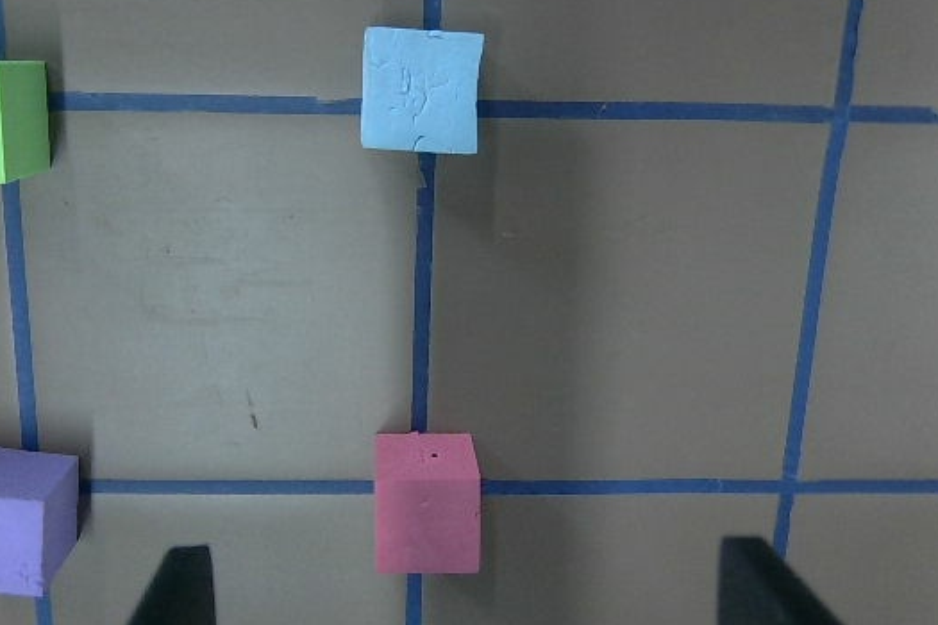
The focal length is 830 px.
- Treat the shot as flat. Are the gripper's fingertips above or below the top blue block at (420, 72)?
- below
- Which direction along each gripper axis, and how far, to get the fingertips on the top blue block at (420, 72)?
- left by 0.2 centimetres, then up by 12.3 centimetres, then forward by 26.7 centimetres
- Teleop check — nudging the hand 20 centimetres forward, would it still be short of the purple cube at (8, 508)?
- yep
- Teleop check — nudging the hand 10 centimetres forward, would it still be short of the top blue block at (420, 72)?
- yep
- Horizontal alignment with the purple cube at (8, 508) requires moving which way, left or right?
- left
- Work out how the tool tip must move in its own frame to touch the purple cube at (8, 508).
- left by 22.8 centimetres, then down by 11.1 centimetres, then forward by 28.3 centimetres
